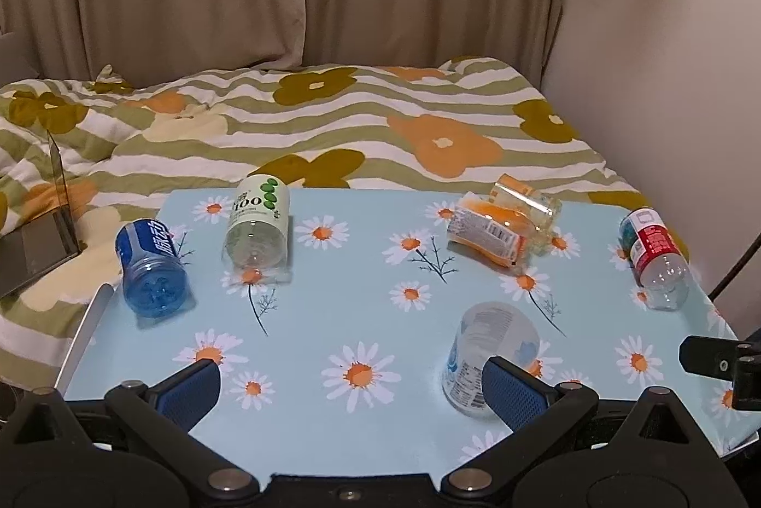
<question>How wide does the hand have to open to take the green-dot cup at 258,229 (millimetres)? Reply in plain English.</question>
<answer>The green-dot cup at 258,229 is roughly 60 mm across.</answer>
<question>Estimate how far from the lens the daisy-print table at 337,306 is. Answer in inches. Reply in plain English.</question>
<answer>Along the camera's viewing axis, the daisy-print table at 337,306 is 15 in out.</answer>
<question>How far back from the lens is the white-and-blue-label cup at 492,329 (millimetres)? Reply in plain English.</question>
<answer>Seen from the camera, the white-and-blue-label cup at 492,329 lies at a depth of 280 mm.</answer>
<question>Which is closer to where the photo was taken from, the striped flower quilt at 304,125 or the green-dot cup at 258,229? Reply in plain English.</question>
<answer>Of the striped flower quilt at 304,125 and the green-dot cup at 258,229, nearest the camera position is the green-dot cup.</answer>
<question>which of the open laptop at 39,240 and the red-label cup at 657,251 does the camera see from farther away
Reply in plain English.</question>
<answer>When the open laptop at 39,240 and the red-label cup at 657,251 are compared by camera distance, the farther is the open laptop.</answer>
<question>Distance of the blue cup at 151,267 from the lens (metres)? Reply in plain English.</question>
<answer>The blue cup at 151,267 lies at roughly 0.34 m from the camera.</answer>
